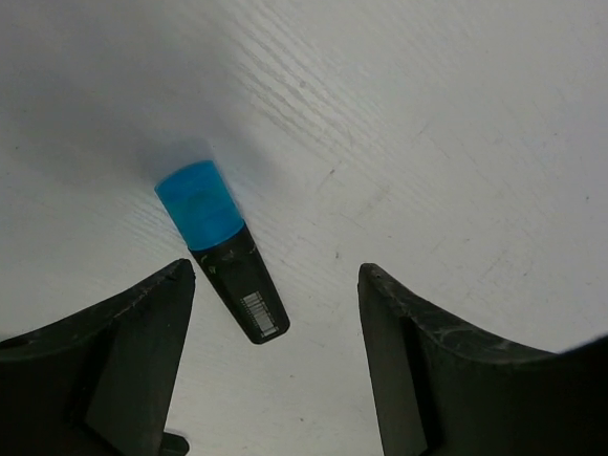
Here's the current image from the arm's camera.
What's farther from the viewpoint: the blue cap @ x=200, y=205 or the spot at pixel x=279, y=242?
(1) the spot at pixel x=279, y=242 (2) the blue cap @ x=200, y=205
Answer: (1)
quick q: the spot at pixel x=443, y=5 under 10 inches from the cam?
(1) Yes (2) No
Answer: (1)
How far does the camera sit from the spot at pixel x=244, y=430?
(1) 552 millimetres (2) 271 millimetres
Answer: (2)
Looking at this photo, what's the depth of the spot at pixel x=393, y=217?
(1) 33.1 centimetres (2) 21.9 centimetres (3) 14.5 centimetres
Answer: (2)
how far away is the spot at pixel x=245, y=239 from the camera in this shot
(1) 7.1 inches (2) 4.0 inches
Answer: (1)
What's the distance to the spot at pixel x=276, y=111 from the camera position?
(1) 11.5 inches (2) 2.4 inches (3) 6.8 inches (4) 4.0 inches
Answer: (3)
